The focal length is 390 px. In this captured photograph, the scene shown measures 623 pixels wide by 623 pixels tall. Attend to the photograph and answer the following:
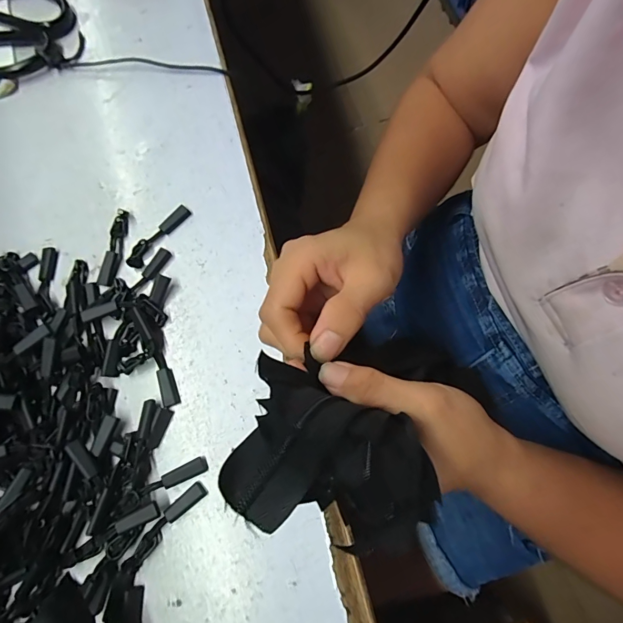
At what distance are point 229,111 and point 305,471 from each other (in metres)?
0.281

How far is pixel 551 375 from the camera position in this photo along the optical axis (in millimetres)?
224

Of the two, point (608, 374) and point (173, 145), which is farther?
point (173, 145)

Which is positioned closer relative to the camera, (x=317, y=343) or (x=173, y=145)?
(x=317, y=343)

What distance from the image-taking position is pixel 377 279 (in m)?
0.204

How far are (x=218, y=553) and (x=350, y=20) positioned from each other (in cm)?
178.2

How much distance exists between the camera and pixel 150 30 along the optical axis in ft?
1.072

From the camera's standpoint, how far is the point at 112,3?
335 millimetres

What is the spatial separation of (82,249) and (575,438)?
0.370 meters

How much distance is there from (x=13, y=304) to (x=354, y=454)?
0.254m

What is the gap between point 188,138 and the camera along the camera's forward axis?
11.83 inches

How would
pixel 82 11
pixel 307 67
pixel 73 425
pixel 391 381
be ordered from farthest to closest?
pixel 307 67 > pixel 82 11 > pixel 73 425 > pixel 391 381

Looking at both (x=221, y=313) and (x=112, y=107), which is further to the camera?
(x=112, y=107)

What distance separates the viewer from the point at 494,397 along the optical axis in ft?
1.011

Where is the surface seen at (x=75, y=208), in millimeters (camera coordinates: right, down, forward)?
(-170, -74, 281)

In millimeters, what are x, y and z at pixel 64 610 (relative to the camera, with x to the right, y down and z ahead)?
(-115, 139, 181)

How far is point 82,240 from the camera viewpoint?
27.5cm

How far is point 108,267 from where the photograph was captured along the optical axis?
10.40 inches

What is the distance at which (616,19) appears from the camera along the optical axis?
0.168 m

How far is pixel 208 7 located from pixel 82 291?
264mm

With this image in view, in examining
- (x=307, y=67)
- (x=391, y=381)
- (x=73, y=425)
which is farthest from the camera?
(x=307, y=67)

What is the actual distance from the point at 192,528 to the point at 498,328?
0.247 meters

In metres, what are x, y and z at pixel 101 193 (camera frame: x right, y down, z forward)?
(-0.154, -0.087, 0.286)
